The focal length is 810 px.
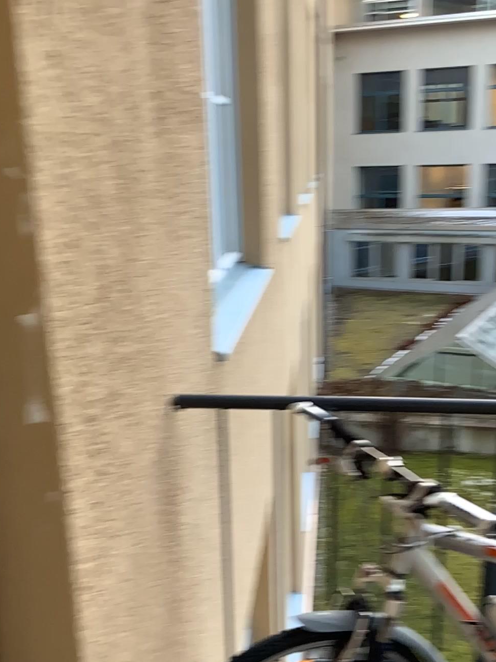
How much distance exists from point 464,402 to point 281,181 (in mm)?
2902

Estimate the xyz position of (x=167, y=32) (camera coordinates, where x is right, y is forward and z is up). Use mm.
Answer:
(-171, 1761, 630)

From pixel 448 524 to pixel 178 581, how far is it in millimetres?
728

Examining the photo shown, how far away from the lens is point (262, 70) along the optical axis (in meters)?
4.24

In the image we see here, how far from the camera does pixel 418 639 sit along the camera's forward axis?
1.67 meters

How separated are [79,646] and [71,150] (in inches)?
28.9

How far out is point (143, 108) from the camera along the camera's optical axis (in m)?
1.59

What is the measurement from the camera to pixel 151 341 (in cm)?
165

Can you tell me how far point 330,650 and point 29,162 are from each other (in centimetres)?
108

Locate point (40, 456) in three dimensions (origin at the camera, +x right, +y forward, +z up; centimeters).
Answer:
(-29, 113, -17)

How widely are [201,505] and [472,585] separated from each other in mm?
784

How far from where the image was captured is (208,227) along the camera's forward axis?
371cm

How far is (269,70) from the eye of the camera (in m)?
4.31

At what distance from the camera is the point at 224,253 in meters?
3.86

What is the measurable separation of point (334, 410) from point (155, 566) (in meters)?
0.53

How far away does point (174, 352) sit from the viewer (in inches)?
74.1

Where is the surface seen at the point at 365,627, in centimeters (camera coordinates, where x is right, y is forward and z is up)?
(23, 157, -59)

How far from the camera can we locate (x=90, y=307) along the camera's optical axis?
1.26 m

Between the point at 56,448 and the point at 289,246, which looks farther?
the point at 289,246
